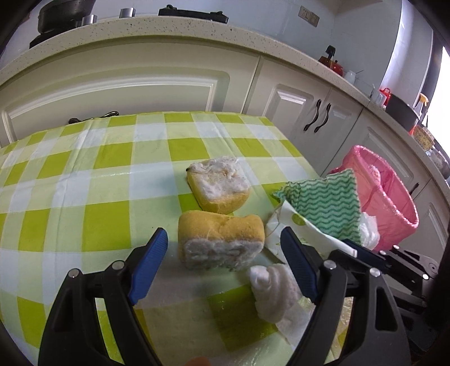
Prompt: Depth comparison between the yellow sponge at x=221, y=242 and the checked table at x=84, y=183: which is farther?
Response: checked table

